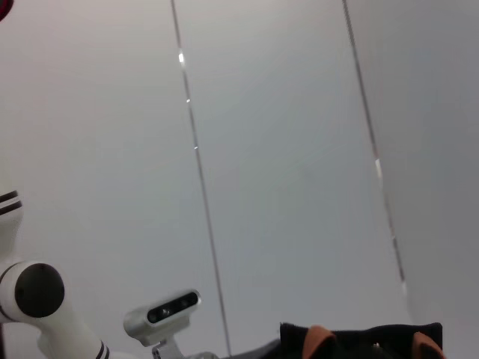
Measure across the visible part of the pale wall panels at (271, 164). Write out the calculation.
Physical span ≈ 37.8 cm
Edge pixels: (206, 175), (371, 148)
Span in pixels = √((371 - 206)² + (175 - 148)²) = 167 px
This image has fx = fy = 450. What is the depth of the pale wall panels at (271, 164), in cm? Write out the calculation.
Depth = focal length × physical span / span in pixels = 450 × 37.8 / 167 = 101.9 cm
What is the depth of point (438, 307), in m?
0.886
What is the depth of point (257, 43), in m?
0.984
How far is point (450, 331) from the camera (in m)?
0.860
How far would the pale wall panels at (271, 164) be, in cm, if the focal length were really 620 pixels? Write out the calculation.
Depth = focal length × physical span / span in pixels = 620 × 37.8 / 167 = 140.3 cm
